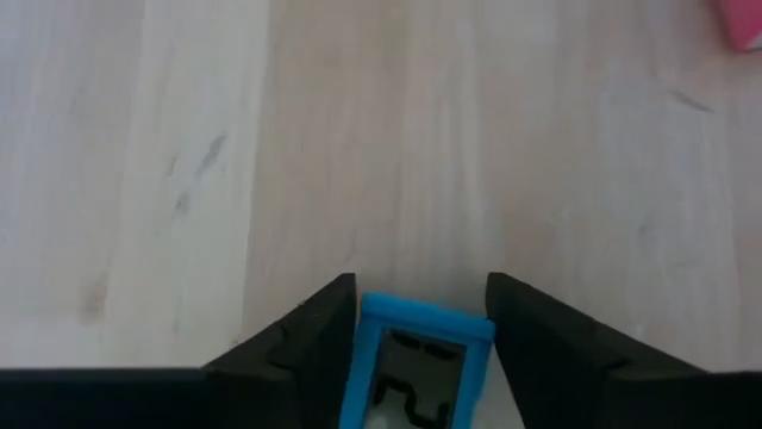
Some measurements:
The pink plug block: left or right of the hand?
Right.

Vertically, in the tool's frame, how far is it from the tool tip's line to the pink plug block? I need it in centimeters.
6.5 cm up.

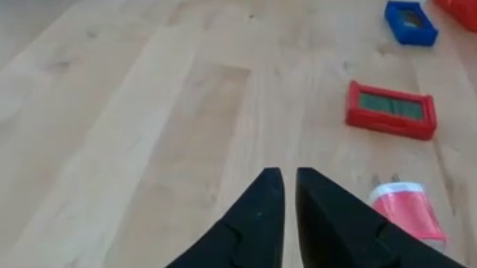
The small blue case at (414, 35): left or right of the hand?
Right.

